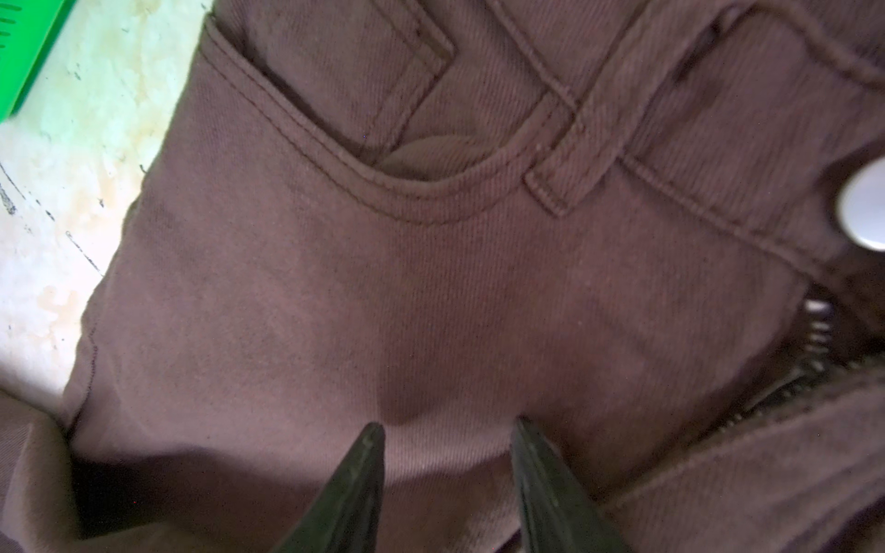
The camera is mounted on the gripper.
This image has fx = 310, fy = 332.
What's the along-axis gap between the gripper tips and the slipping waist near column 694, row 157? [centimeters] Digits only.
1.7
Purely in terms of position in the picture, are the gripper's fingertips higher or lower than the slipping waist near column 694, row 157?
lower
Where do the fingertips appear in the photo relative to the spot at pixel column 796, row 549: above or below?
above
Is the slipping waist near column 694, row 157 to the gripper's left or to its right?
right
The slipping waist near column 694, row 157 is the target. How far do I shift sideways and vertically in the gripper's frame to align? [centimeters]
right by 6.0, up by 7.8
